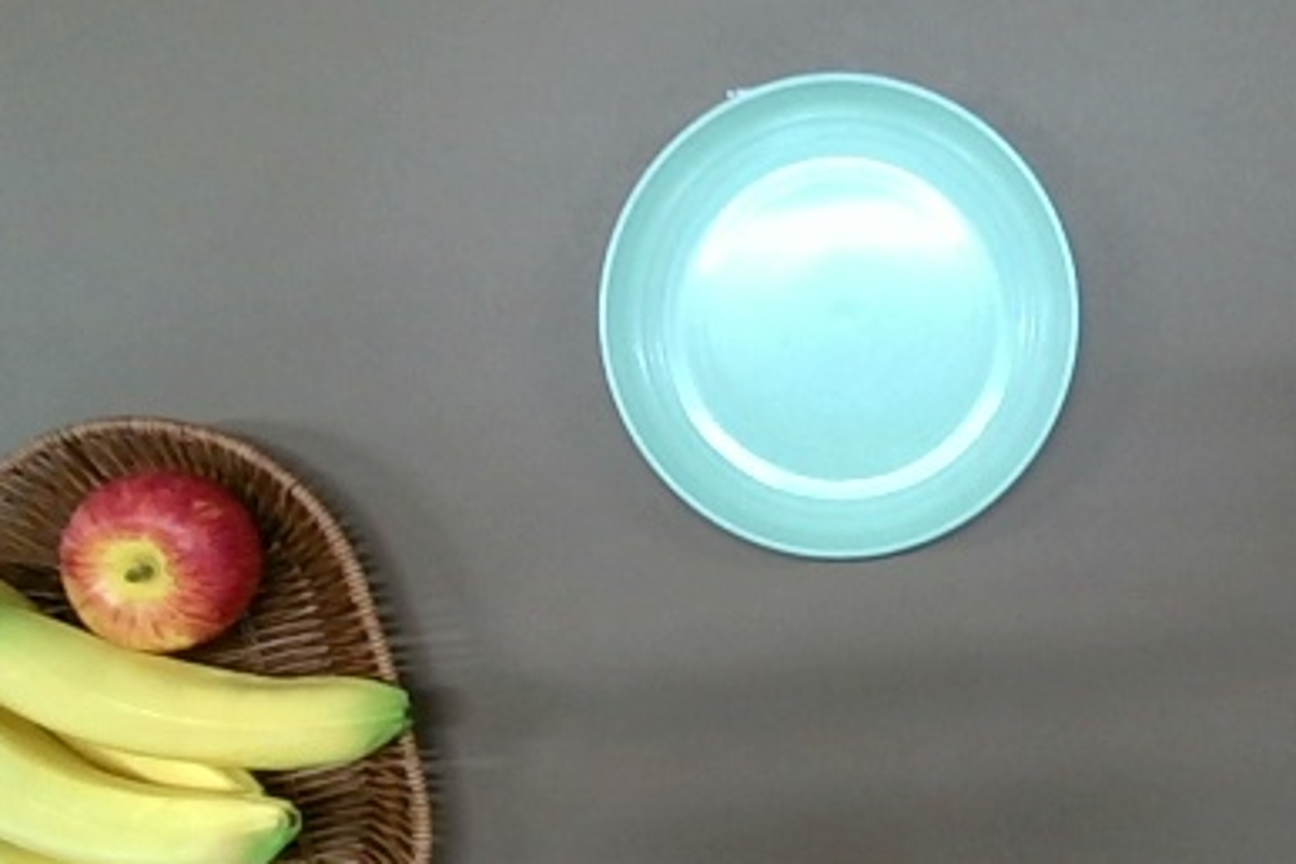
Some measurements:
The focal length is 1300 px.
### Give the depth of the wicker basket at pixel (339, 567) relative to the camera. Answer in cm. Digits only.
55.5

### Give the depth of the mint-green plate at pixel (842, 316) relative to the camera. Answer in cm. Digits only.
55.1

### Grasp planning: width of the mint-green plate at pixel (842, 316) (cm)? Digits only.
19.8

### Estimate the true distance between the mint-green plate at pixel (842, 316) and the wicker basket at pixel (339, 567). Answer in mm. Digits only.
240

